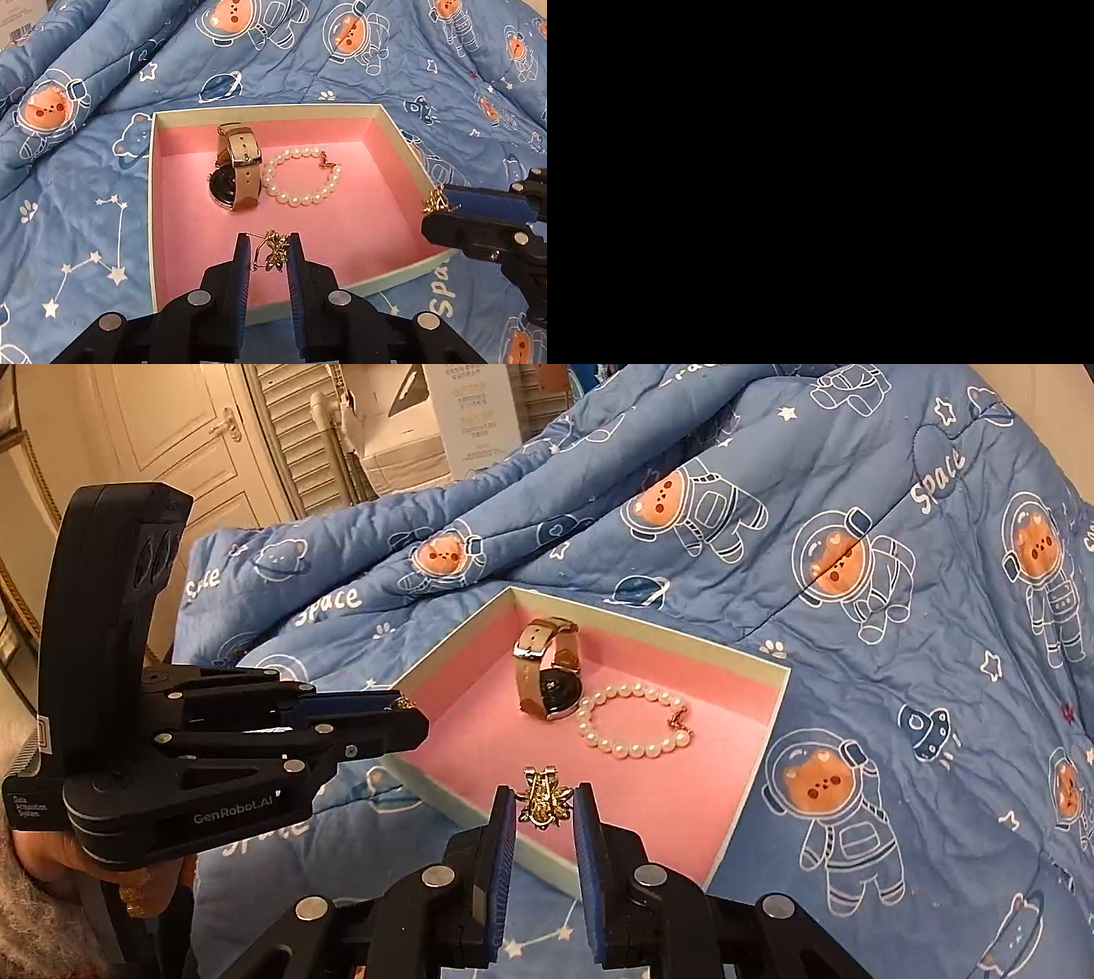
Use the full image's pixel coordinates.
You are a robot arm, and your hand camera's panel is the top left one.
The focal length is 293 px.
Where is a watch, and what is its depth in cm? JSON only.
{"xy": [238, 172], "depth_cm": 18.2}
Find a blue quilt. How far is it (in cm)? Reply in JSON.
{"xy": [28, 202], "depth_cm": 17.3}
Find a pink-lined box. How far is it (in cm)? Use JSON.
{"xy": [355, 285], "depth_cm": 14.0}
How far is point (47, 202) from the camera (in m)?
0.180
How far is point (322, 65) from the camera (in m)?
0.323
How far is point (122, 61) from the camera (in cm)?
23.1
